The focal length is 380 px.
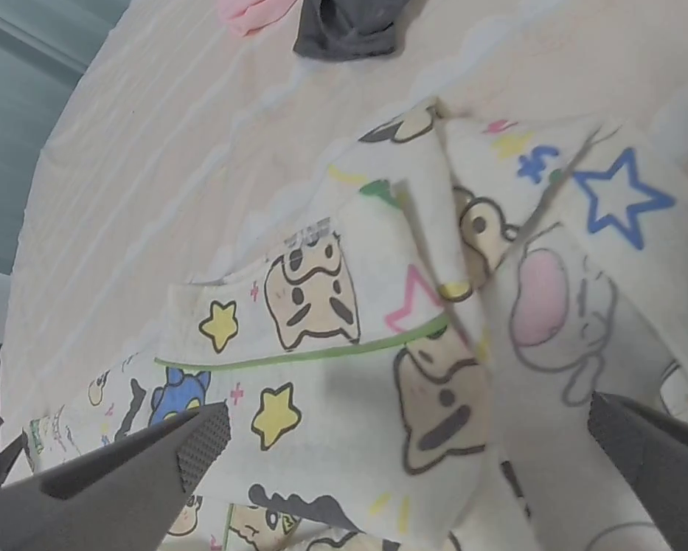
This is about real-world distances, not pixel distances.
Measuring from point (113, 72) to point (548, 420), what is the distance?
81.2 cm

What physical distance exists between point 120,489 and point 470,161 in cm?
11.8

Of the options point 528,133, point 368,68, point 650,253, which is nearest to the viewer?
point 650,253

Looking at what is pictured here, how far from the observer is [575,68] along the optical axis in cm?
10.1

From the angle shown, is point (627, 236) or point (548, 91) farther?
point (548, 91)

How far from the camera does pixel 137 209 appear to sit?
0.305 meters

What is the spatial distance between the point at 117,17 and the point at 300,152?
4.907 ft

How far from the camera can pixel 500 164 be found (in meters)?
0.102

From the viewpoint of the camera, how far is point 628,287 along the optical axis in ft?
0.267

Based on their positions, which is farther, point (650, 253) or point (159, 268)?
point (159, 268)

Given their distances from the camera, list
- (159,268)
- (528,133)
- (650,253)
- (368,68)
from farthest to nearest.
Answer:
(159,268), (368,68), (528,133), (650,253)

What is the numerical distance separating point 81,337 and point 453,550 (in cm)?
37.6

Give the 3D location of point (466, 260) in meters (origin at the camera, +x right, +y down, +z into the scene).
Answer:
(0.036, -0.004, 0.108)

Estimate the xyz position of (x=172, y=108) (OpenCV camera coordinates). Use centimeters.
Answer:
(-16.0, -14.6, 31.7)

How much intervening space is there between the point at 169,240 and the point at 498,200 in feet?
0.720

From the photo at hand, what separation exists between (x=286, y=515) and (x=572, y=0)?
22.6cm

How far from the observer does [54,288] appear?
1.495 ft

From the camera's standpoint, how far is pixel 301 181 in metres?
0.177

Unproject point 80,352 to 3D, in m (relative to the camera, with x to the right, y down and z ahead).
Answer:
(-0.249, 0.078, 0.331)

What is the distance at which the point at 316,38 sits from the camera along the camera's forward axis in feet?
0.619

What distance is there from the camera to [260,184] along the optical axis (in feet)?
0.647

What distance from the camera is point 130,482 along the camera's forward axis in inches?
2.55
